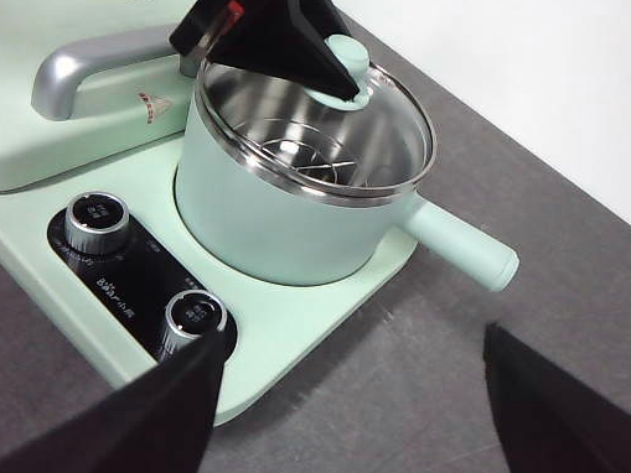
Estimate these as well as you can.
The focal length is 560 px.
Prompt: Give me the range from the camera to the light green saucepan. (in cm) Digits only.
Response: 30.2

